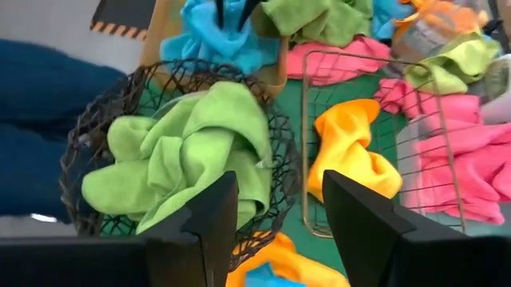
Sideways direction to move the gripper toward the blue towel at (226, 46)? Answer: left
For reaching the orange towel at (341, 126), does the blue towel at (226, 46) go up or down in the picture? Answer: down
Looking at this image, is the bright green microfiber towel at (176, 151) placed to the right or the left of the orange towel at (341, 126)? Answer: left
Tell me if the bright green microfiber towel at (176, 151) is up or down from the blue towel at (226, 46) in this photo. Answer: down
